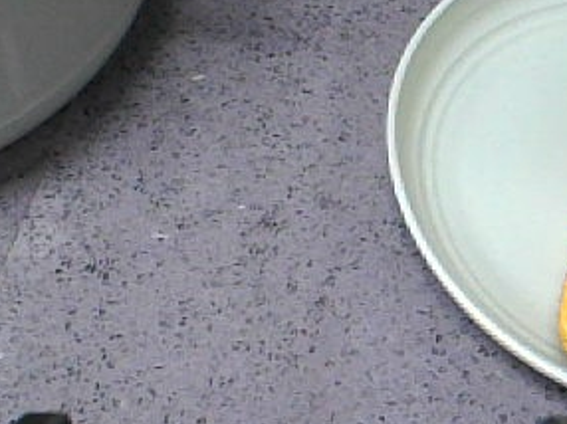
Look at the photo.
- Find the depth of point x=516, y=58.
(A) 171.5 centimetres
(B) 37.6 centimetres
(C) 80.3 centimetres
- (B) 37.6 centimetres
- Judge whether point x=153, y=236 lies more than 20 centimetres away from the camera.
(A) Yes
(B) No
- (A) Yes
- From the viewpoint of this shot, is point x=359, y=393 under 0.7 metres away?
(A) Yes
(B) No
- (A) Yes
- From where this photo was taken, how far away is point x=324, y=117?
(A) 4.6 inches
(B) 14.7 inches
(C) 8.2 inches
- (B) 14.7 inches
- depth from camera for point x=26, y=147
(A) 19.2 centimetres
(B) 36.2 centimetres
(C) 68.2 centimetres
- (B) 36.2 centimetres
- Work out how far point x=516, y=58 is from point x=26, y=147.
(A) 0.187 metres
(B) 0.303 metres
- (A) 0.187 metres
